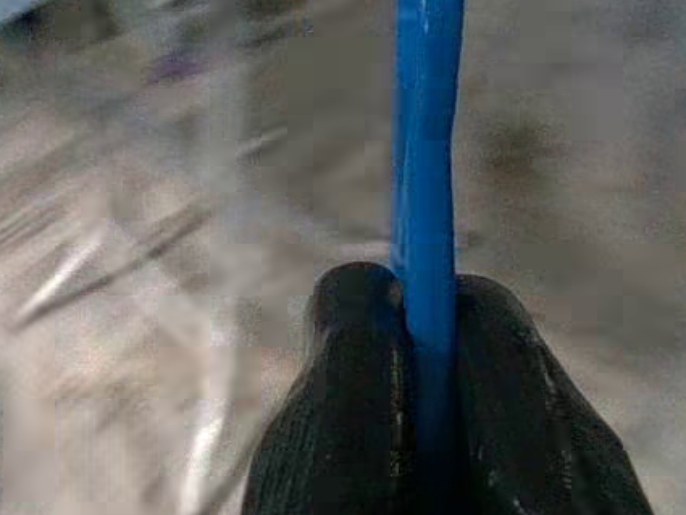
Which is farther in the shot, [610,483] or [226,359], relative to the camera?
[226,359]

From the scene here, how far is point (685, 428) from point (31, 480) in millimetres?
878

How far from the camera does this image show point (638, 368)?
830mm

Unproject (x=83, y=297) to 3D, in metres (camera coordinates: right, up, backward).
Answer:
(-0.444, -0.069, -1.149)

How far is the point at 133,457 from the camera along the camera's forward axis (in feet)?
3.039

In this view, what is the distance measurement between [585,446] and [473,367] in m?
0.014

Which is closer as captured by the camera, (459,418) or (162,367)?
(459,418)

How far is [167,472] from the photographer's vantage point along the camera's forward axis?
2.959ft

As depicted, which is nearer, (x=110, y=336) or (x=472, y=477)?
(x=472, y=477)

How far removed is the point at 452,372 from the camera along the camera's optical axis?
7.3 cm

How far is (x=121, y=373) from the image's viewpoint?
3.350 ft

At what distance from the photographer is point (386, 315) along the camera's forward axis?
0.248 feet

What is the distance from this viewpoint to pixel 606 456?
61 mm

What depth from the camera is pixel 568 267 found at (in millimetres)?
935

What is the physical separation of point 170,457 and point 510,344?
919 mm

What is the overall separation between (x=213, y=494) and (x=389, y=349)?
862 millimetres

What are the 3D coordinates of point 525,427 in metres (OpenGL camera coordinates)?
(0.017, -0.016, -0.062)
